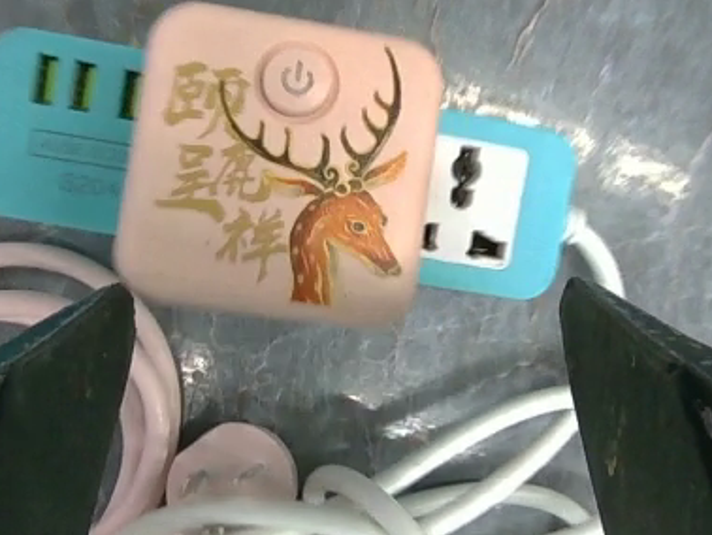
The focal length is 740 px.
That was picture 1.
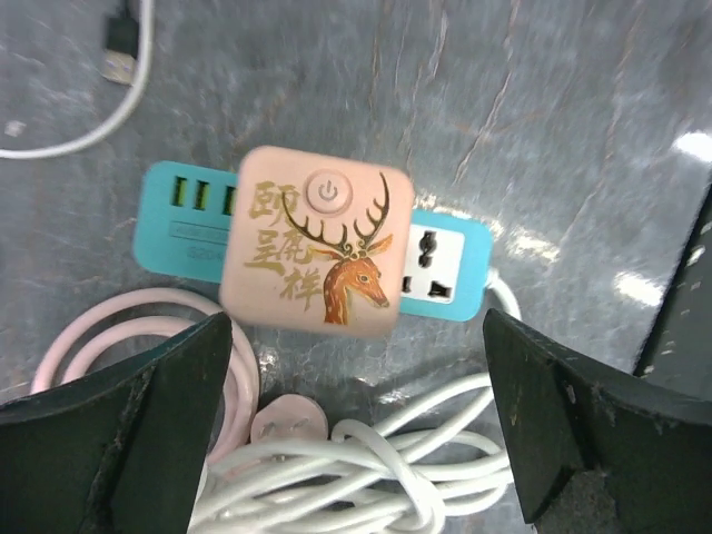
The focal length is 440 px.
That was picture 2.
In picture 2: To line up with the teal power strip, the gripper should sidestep left.
